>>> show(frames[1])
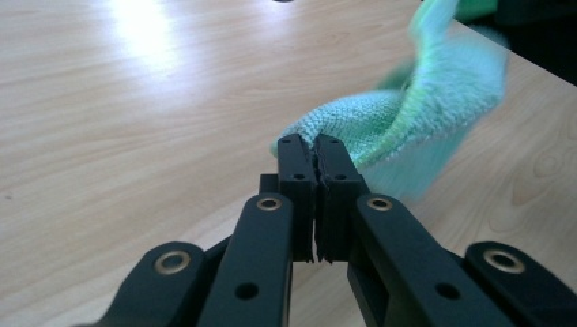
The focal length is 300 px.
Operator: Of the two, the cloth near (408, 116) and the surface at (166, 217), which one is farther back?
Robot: the surface at (166, 217)
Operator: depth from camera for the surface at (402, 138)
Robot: around 12cm
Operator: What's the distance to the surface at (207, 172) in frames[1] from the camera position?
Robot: around 23cm
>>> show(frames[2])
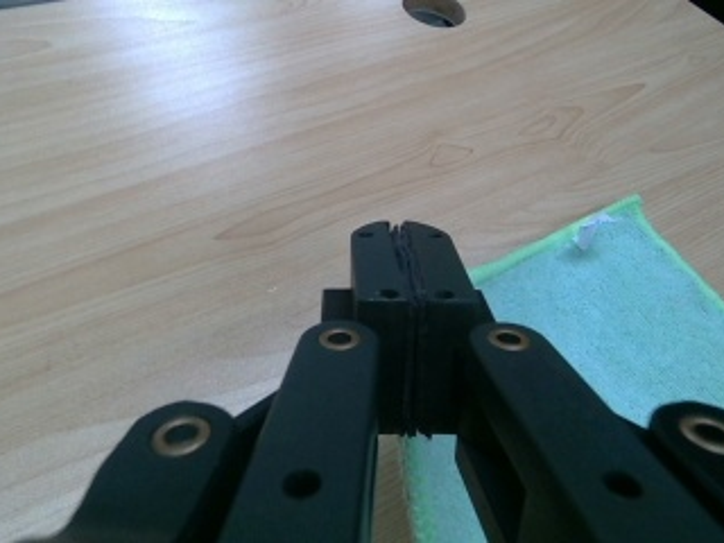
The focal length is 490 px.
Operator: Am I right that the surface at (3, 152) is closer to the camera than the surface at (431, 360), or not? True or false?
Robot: false
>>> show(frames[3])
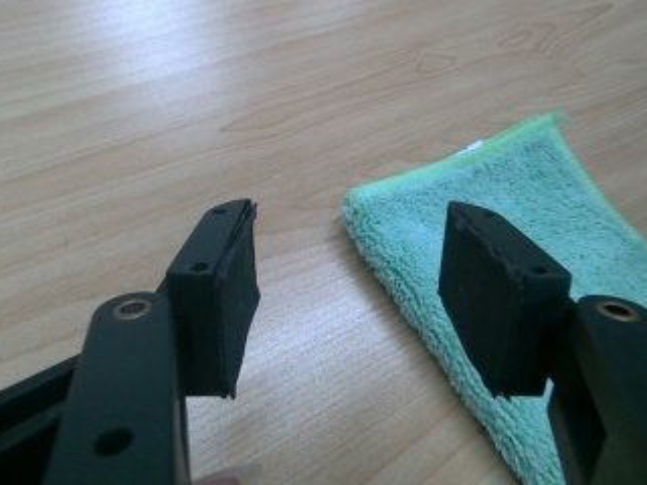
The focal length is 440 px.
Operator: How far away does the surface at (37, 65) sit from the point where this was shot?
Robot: around 22cm
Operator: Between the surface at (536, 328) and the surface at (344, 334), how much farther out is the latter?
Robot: around 10cm
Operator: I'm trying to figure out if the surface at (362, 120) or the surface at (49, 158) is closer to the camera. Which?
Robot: the surface at (49, 158)
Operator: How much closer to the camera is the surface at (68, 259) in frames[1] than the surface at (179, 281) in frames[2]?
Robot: 4cm
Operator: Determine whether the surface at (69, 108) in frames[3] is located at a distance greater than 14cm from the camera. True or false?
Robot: true
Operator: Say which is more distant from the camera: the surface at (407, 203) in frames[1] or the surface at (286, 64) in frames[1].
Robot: the surface at (286, 64) in frames[1]
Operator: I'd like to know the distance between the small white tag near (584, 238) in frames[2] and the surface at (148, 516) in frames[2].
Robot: around 26cm
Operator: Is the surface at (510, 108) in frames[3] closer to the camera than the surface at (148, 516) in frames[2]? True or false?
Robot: false
